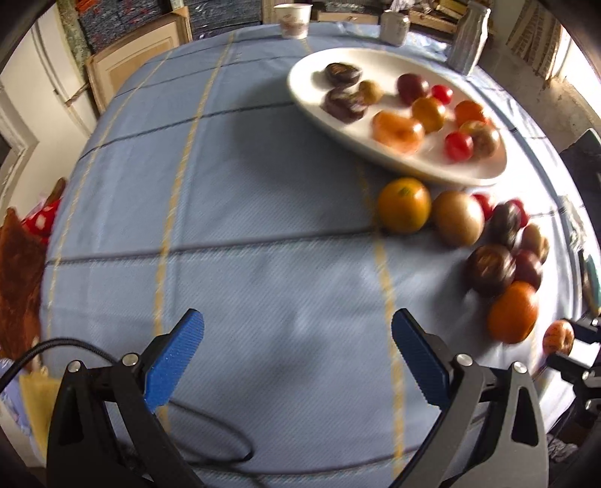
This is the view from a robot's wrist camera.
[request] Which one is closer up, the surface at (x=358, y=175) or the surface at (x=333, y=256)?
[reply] The surface at (x=333, y=256)
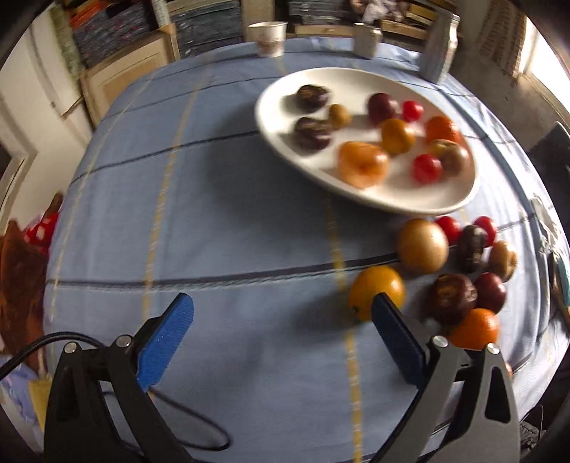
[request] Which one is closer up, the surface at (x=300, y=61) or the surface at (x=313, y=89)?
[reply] The surface at (x=313, y=89)
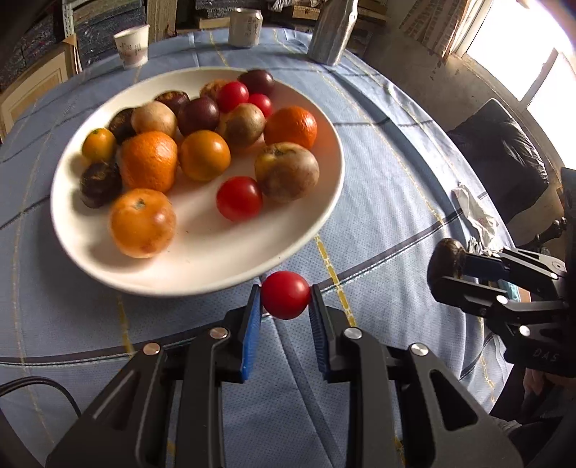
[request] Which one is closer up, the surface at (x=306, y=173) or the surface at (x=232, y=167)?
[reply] The surface at (x=306, y=173)
